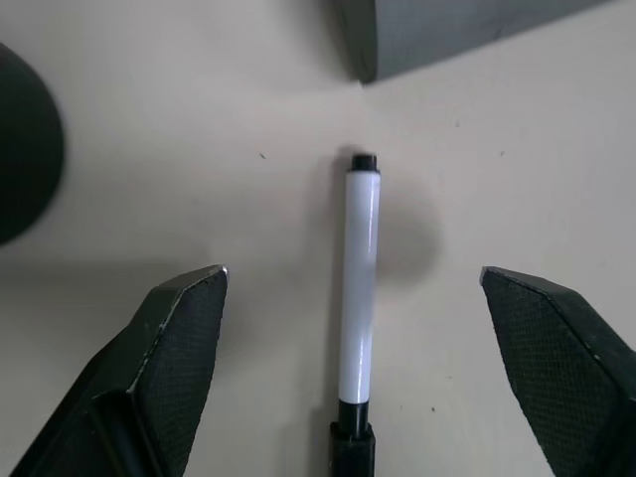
The distance between the camera and the white marker at (360, 299) comes out to 112 mm.
The distance between the lens and the spot at (230, 247) is 110 mm.
The camera sees the spot at (208, 385) at a depth of 89 mm.
The front-to-back separation from the spot at (190, 336) back to the spot at (197, 158) is 30 mm.
The spot at (474, 26) lies at roughly 98 mm from the camera.
